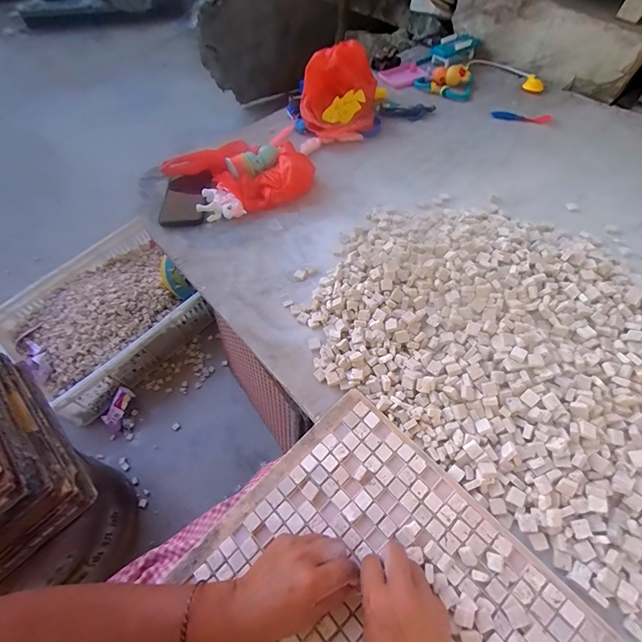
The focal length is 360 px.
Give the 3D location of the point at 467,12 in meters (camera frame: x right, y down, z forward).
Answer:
(0.375, -0.787, 0.923)

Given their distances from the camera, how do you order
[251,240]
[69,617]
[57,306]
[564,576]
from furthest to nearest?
[57,306] > [251,240] > [564,576] > [69,617]

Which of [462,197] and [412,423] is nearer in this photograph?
[412,423]

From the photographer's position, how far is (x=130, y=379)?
1.013m

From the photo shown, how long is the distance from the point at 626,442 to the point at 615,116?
81.2cm

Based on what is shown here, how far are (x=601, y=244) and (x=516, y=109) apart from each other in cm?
45.8

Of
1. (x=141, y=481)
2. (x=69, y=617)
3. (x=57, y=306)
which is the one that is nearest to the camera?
(x=69, y=617)

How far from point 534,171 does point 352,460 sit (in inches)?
26.35

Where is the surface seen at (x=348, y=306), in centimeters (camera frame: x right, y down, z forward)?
(4.0, -2.1, 52.5)

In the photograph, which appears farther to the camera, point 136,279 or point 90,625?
point 136,279

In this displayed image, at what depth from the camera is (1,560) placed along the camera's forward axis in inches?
18.16

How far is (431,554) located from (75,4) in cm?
215.9

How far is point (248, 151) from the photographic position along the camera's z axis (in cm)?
71.0

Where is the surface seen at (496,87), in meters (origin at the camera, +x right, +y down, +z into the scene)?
(0.437, -0.581, 0.901)

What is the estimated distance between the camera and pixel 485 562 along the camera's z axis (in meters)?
0.353

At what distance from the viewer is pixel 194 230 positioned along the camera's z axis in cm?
65.7

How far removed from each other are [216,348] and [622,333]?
3.169ft

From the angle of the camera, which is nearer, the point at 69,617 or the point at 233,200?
the point at 69,617

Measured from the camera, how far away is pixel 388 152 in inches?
29.44

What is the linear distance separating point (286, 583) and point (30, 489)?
0.356m

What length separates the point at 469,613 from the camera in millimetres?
322

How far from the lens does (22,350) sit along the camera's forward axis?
0.974 m

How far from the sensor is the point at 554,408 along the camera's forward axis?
393mm
